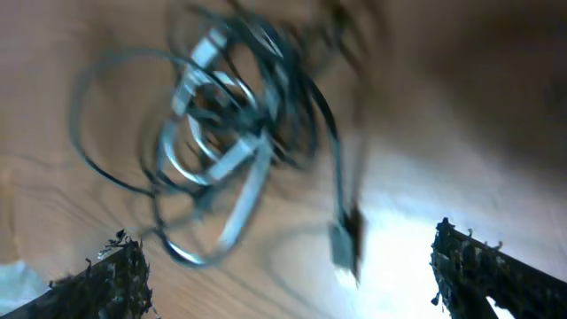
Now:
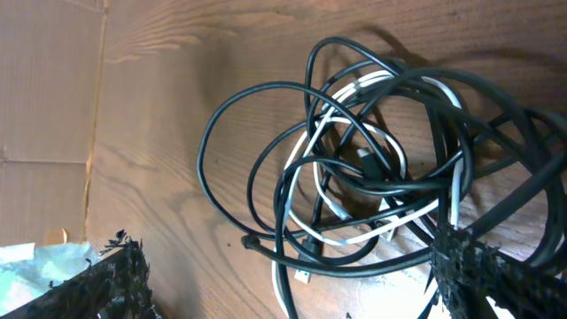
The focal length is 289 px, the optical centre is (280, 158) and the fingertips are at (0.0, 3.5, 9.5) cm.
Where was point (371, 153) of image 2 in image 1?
[228, 102]
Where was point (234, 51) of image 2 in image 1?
[116, 31]
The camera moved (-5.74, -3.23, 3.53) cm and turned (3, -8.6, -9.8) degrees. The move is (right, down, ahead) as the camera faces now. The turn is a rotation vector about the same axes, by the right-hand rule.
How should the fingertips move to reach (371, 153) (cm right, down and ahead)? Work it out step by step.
In image 1: (228, 102)
Lens distortion: small
Without the rotation = (228, 102) rotated by (-3, 8.6, 9.8) degrees = (281, 114)
Shift in x = 281 - 371 = -90 px
Pixels from centre = 281 - 280 = 1 px
Depth = (focal length * move right - pixels from centre * move ahead) / shift = (289 * (-5.74) - 1 * 3.53) / (-90) = (-1658.86 - 3.53) / (-90) = -1662.39 / (-90) = 18.5 cm
Right of the camera = (x - centre x) * depth / focal length = (371 - 280) * 18.5 / 289 = 5.8 cm
Down from the camera = (y - centre y) * depth / focal length = (153 - 158) * 18.5 / 289 = -0.3 cm
Offset = (right, down, depth) - fingertips = (5.8, -0.3, 18.5) - (0.0, 3.5, 9.5) = (5.8, -3.8, 9.0) cm
Between the fingers? no
